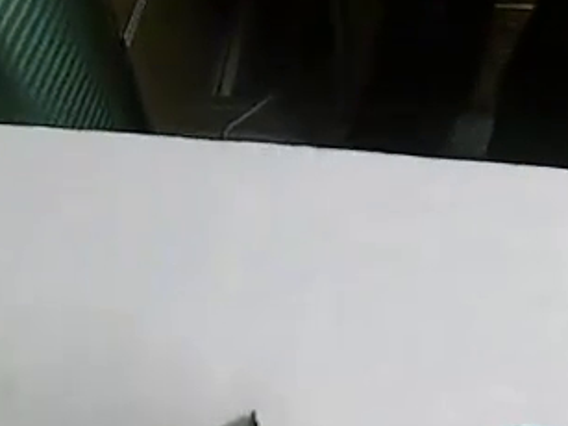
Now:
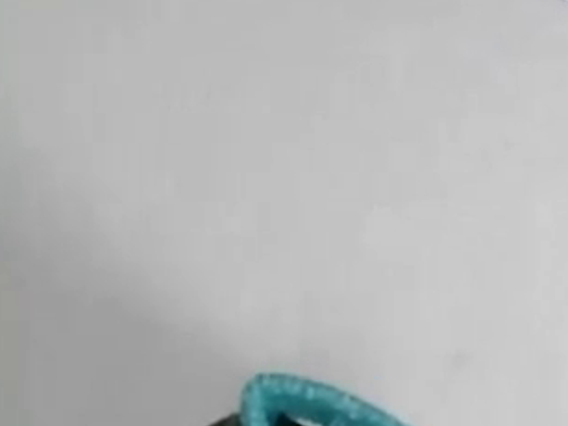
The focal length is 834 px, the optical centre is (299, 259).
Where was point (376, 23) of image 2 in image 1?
[405, 225]
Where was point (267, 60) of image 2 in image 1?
[319, 276]
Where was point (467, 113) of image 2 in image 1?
[502, 283]
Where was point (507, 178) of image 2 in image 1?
[553, 330]
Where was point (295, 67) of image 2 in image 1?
[344, 277]
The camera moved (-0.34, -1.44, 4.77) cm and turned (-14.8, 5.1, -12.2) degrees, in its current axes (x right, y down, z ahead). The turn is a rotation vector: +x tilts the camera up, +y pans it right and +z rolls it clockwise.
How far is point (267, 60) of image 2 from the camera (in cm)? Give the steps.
Match in image 1: (319, 276)
Lens distortion: small
Corrected for the turn = (319, 276) rotated by (14.8, -5.1, 12.2) degrees = (264, 54)
Parallax in y = 54 - 60 = -6 px, too small to triangulate
Depth by eye ≈ 38.0 cm
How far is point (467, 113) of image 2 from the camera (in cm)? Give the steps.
Match in image 1: (502, 283)
Lens distortion: small
Corrected for the turn = (502, 283) rotated by (14.8, -5.1, 12.2) degrees = (442, 102)
Parallax in x = 442 - 467 = -25 px
Pixels from centre = 442 - 299 = 143 px
Depth = (focal length * move right - pixels from centre * move ahead) / parallax = (834 * (-0.34) - 143 * 4.77) / (-25) = (-283.56 - 682.11) / (-25) = -965.67 / (-25) = 38.6 cm
